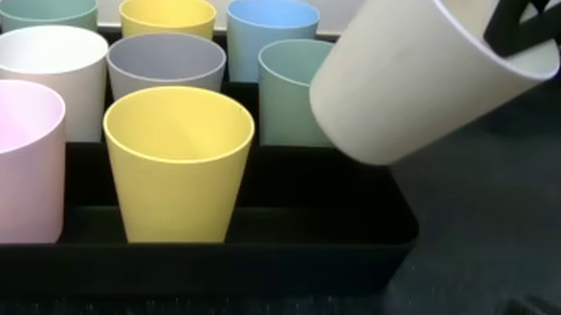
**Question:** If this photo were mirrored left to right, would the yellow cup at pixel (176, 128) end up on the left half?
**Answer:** no

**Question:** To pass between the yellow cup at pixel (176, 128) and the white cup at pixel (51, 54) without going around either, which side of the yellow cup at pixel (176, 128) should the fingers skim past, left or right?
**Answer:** left

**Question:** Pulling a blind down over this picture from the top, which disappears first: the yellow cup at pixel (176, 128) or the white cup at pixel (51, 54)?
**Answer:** the white cup

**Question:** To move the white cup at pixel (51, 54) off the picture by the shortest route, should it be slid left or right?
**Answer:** left

